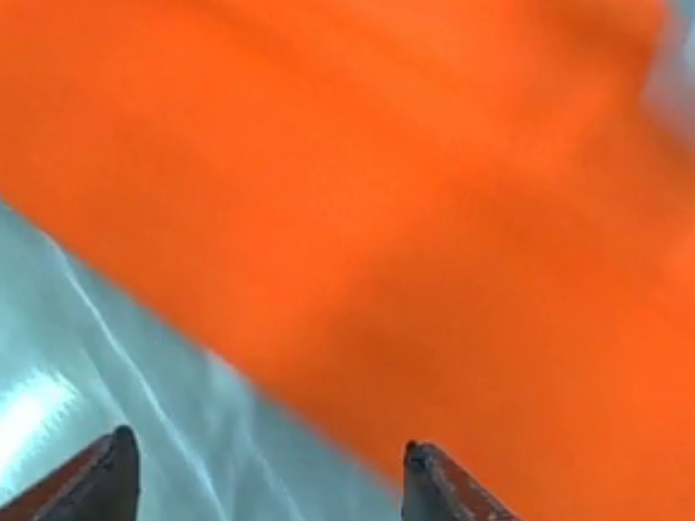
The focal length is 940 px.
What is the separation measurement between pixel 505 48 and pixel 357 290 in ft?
0.344

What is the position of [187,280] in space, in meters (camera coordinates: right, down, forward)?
(-0.054, 0.007, 0.315)

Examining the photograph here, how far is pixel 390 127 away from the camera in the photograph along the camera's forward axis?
1.098ft

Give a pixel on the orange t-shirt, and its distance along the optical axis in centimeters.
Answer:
(333, 130), 33.0 centimeters

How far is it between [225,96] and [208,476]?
12.9cm

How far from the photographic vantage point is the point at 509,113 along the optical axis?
0.348 m

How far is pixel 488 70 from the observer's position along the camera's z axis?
34.7cm

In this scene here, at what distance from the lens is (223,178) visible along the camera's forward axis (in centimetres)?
31.7

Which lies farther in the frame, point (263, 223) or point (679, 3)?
point (679, 3)

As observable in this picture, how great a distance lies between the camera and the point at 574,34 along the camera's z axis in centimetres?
36.0

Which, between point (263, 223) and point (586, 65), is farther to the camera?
point (586, 65)

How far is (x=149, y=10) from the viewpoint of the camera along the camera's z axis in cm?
32.3

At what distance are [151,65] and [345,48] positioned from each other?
0.219ft

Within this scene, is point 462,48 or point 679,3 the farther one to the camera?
point 679,3

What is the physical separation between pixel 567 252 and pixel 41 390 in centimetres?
19.1

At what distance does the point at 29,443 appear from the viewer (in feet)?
0.987

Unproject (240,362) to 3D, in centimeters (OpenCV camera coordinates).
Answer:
(-3.7, 3.5, 31.8)

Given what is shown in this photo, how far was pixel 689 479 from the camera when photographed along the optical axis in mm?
344
